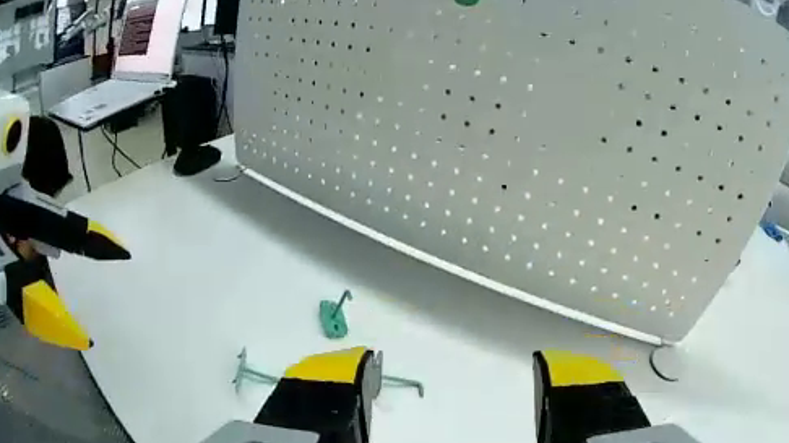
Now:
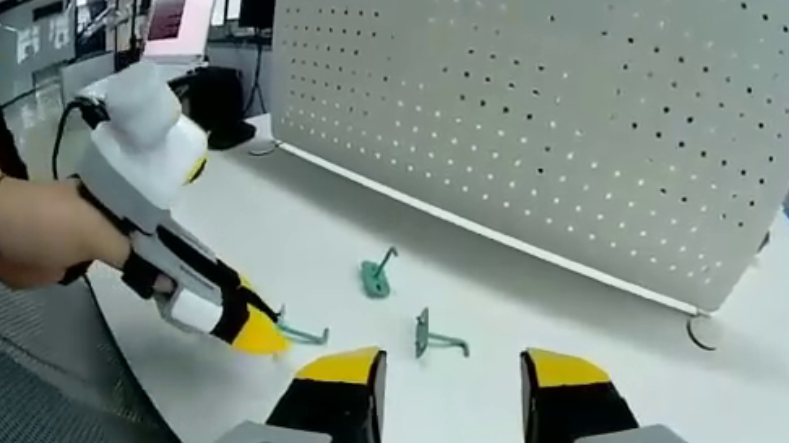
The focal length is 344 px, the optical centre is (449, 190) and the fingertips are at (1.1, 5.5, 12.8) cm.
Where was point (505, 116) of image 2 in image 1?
[460, 153]
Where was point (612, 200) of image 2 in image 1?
[573, 237]
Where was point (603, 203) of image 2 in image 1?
[562, 240]
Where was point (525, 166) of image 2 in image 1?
[481, 203]
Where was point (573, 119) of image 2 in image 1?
[530, 157]
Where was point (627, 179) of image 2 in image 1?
[589, 213]
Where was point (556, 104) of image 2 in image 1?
[512, 142]
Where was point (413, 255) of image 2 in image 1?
[369, 296]
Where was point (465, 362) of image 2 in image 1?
[421, 402]
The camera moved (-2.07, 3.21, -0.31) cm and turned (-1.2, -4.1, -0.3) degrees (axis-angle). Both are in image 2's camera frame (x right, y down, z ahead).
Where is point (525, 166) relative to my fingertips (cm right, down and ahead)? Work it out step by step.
Match in image 1: (481, 203)
Lens distortion: small
Without the rotation = (481, 203) rotated by (1.2, 4.1, 0.3) degrees = (506, 196)
Disparity in y = 196 - 166 = 30 px
Pixels from centre = 196 - 190 = 6 px
Depth = (focal length * move down - pixels from centre * move ahead) / disparity = (344 * 3.21 - 6 * (-0.31)) / 30 = (1104.24 - (-1.86)) / 30 = 1106.1 / 30 = 36.9 cm
Right of the camera ≈ 8.3 cm
Down from the camera ≈ -2.6 cm
Offset = (right, down, depth) - fingertips = (8.3, -2.6, 36.9) - (1.1, 5.5, 12.8) = (7.2, -8.1, 24.1) cm
If I closed now, would that point be between the fingertips? no
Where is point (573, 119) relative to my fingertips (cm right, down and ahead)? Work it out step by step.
Match in image 1: (530, 157)
Lens distortion: too large to triangulate
Depth by eye ≈ 31.6 cm
Right of the camera ≈ 12.2 cm
Down from the camera ≈ -7.0 cm
Offset = (right, down, depth) - fingertips = (12.2, -7.0, 31.6) - (1.1, 5.5, 12.8) = (11.1, -12.5, 18.8) cm
If I closed now, would that point be between the fingertips? no
